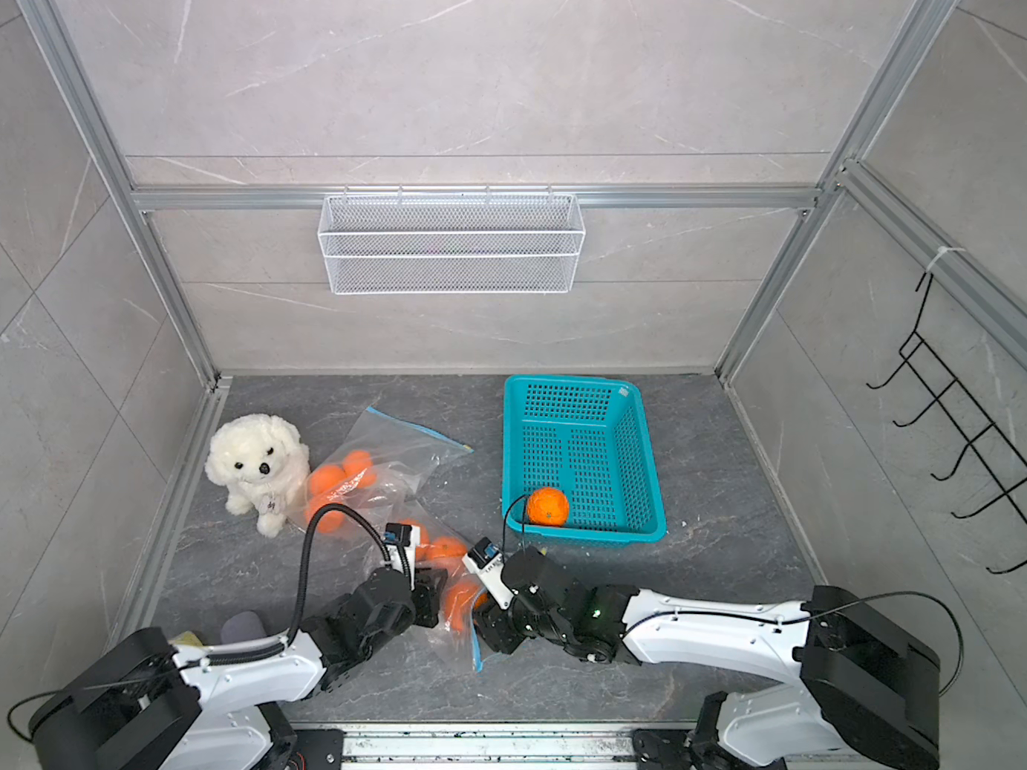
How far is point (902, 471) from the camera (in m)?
0.82
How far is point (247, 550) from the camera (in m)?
0.96
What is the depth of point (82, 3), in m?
0.74
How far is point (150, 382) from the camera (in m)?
1.03
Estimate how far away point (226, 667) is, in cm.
50.0
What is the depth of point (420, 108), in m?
0.84
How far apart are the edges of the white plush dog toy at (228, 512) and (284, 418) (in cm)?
23.3
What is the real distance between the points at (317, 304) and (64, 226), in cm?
44.8
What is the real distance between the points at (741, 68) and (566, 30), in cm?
27.2
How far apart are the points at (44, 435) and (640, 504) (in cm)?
93.0
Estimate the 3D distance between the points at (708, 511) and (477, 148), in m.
0.77
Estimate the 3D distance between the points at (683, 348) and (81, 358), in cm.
117.2
